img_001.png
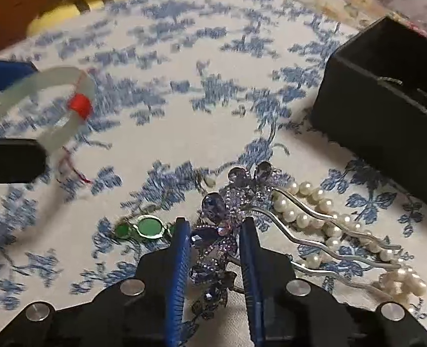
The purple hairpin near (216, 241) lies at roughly 13.1 cm from the camera.
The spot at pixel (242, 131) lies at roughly 20.0 cm from the camera.
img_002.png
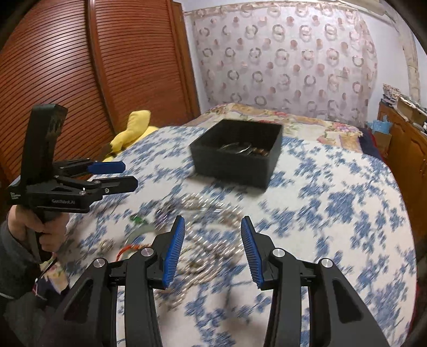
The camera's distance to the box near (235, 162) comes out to 23.3 cm.
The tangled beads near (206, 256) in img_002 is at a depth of 16.7 cm.
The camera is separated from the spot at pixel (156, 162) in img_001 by 18.1 cm.
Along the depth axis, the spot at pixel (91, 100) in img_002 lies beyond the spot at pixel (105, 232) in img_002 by 45.7 cm.
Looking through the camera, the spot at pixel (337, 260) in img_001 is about 14.8 cm away.
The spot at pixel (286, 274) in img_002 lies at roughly 6.1 cm from the camera.
